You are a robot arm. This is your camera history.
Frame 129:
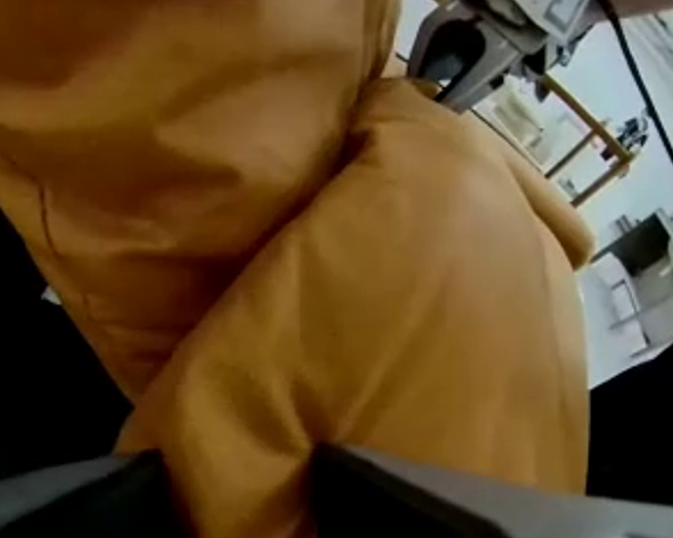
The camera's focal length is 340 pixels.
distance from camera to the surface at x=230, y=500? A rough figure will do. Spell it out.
Seventy-eight millimetres.
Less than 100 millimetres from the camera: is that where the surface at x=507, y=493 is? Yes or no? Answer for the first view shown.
Yes.
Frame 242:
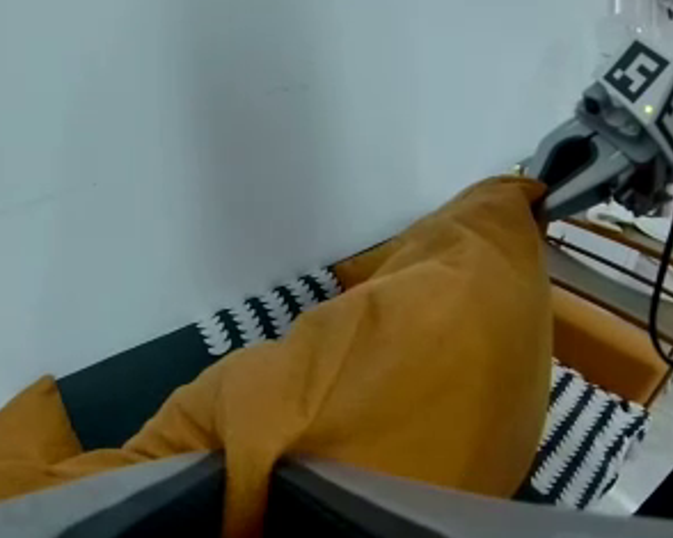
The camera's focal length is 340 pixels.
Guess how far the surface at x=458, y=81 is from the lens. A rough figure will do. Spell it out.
Eight hundred fifty-four millimetres.
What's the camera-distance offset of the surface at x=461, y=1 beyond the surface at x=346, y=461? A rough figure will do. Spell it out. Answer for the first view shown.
Two hundred thirteen millimetres.
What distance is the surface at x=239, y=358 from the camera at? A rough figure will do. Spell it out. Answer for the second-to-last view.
Ninety-five millimetres.
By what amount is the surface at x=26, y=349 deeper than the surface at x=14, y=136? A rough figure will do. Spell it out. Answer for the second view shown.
Eighty-one millimetres.
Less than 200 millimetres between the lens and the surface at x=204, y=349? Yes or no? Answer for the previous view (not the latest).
Yes.
